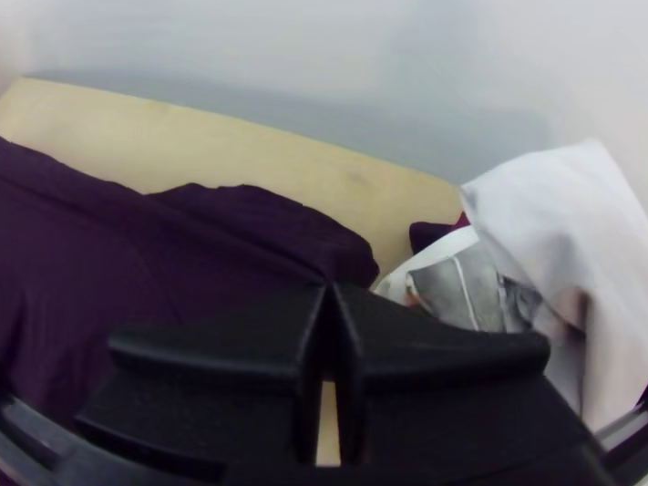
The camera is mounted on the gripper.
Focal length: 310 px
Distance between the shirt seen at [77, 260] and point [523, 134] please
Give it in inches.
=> 21.8 inches.
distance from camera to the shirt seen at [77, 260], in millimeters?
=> 264 millimeters.
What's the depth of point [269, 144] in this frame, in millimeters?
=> 357 millimeters.
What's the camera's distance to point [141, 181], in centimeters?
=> 32.0 centimeters.
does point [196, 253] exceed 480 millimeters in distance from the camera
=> No.
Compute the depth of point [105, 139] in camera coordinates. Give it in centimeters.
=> 33.9 centimeters.
